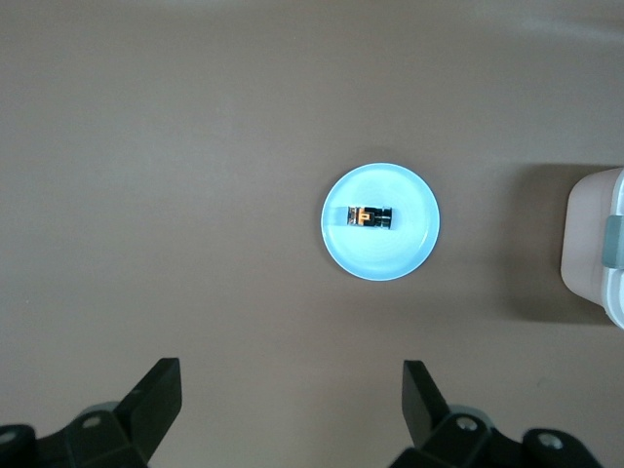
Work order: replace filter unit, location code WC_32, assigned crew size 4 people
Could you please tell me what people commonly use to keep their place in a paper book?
A bookmark

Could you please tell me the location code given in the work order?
The location code is WC_32.

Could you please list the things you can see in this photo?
Gripper fingers, blue plate, battery, plastic container

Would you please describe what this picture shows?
A small battery lies on a round light blue plate on a plain greyish surface, with a pale container at the right edge and two black gripper fingers at the bottom.

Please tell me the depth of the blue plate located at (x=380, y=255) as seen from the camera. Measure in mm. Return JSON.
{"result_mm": 612}

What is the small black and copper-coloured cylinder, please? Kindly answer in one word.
Battery

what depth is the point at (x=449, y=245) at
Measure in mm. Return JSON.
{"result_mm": 613}

